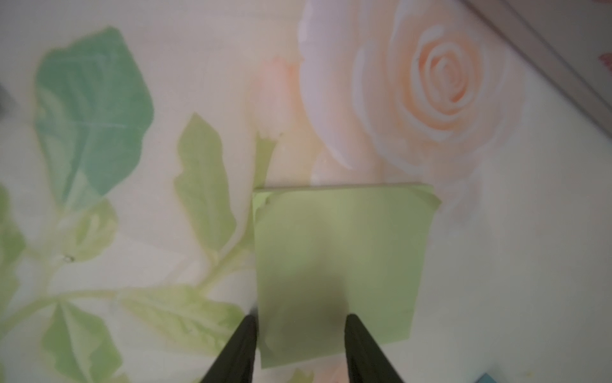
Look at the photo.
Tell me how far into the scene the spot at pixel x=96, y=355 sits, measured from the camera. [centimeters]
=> 8.8 cm
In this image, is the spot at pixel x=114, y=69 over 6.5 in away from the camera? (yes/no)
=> no
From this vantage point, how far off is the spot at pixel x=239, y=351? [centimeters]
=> 7.2 cm
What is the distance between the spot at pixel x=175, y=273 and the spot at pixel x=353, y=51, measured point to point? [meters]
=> 0.108 m
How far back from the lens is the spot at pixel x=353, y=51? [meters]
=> 0.083 m
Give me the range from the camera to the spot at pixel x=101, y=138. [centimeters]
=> 7.1 cm
